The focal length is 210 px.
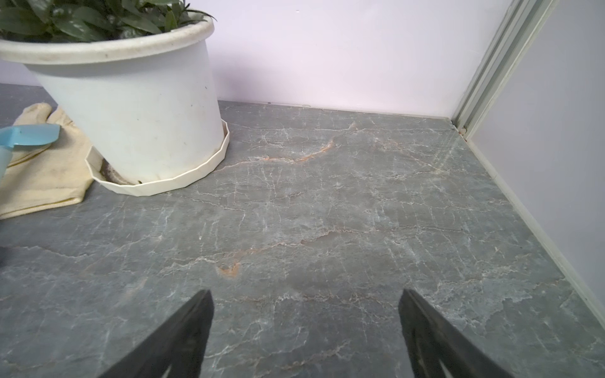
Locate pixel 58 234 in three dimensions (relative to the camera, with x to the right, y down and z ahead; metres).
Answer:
(-0.235, 0.046, 0.202)

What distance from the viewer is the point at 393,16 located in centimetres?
32.1

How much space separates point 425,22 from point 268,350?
17.02 inches

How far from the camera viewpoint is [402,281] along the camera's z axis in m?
0.19

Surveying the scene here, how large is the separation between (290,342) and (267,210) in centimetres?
11.7

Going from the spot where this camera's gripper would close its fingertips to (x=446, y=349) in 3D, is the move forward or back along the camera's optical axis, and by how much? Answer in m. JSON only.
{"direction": "back", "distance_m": 0.025}

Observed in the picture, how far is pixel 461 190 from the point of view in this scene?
0.27 meters

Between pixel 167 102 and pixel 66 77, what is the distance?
63mm

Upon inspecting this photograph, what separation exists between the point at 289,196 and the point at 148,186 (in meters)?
0.15

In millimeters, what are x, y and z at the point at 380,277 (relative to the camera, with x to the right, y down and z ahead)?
(68, 78, 189)

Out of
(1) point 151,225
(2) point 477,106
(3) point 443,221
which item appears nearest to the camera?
(1) point 151,225

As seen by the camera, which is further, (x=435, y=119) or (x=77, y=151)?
(x=435, y=119)

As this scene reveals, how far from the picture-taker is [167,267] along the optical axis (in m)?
0.19

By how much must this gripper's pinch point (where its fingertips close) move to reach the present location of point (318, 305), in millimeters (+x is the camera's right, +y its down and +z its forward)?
(11, 41, 76)

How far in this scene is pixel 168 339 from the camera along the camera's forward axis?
70 mm

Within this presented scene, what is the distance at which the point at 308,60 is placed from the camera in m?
0.37

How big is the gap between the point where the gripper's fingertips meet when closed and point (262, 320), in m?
0.09

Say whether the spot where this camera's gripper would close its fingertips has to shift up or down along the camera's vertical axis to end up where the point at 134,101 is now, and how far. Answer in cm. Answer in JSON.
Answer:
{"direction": "up", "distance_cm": 11.5}

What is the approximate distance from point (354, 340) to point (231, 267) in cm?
11.3

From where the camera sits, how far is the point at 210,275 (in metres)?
0.18

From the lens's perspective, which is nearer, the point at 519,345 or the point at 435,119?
the point at 519,345

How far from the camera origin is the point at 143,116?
18.8 cm

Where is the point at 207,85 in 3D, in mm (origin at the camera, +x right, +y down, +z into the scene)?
(-103, -97, 225)

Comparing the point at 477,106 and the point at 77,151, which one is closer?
the point at 77,151

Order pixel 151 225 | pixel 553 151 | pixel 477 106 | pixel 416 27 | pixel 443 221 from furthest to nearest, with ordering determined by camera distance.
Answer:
pixel 477 106, pixel 416 27, pixel 553 151, pixel 443 221, pixel 151 225

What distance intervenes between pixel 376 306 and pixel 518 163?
0.30m

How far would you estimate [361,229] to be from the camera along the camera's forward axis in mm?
223
